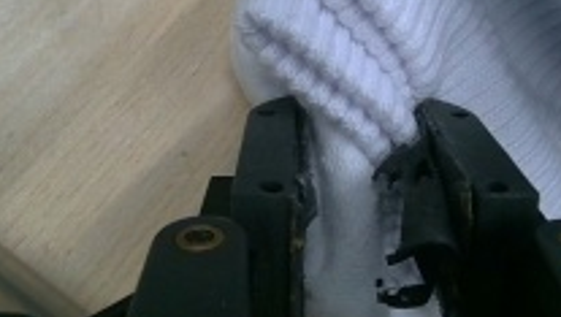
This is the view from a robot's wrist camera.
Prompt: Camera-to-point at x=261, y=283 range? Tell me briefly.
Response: Around 65 millimetres.

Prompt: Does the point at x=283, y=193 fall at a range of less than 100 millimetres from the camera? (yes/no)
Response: yes

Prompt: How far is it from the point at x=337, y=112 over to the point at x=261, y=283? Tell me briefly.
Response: Roughly 29 millimetres in a straight line.

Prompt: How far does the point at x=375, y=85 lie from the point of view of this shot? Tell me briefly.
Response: Around 84 millimetres.

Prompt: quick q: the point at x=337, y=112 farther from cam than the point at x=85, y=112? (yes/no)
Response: no

